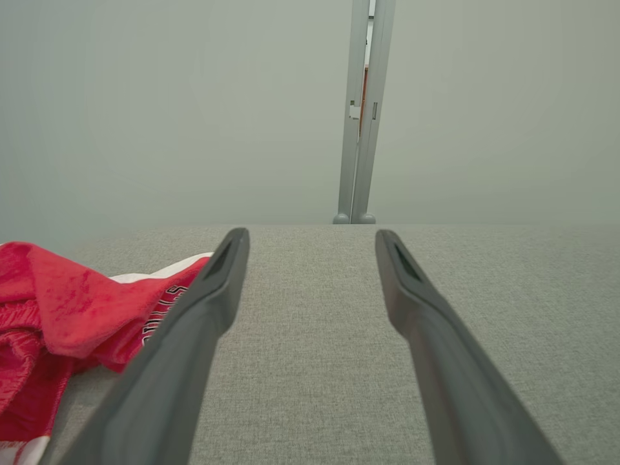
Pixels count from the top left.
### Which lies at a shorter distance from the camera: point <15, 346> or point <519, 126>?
point <15, 346>

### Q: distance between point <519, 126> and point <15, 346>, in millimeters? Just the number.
886

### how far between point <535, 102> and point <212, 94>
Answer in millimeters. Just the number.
691

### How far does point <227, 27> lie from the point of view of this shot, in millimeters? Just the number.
580

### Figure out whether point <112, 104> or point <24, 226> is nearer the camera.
point <112, 104>

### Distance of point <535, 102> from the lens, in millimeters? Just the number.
681

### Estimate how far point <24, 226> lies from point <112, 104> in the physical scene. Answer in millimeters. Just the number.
405

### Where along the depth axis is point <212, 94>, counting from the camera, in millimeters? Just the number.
635

